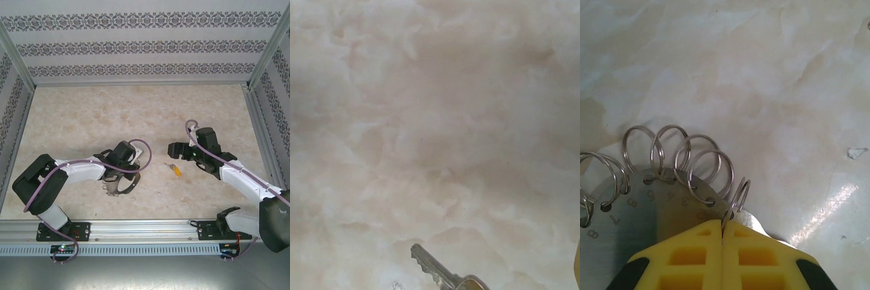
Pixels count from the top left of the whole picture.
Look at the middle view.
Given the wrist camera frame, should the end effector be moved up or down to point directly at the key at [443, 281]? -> down
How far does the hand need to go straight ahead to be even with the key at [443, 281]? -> 0.062 meters
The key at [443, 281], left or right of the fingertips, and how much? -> right: 0.012 meters
